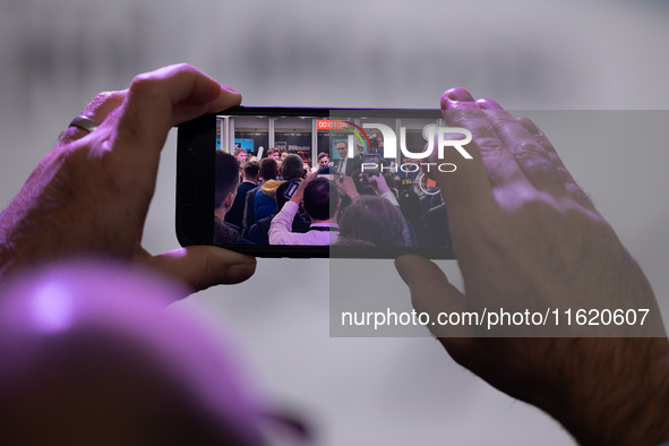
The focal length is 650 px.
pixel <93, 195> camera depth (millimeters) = 255
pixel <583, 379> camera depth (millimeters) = 257
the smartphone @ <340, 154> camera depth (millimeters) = 321
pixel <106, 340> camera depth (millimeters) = 149
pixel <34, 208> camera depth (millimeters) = 259
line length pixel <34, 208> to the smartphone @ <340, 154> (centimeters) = 14
